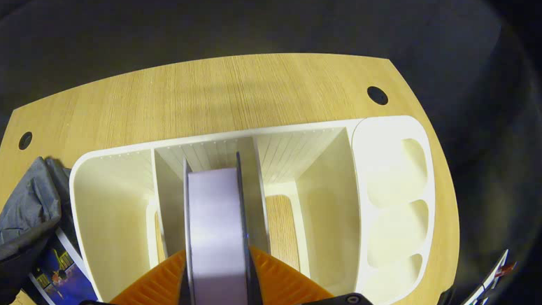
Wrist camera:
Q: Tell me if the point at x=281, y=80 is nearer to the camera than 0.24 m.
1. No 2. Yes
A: 1
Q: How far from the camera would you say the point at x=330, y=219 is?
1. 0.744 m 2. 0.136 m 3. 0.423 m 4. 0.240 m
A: 4
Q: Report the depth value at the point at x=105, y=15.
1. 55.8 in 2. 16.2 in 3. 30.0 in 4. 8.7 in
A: 4
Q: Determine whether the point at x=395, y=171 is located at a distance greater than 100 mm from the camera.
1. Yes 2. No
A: 1
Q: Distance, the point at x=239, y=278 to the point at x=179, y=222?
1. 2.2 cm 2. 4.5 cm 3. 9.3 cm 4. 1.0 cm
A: 3
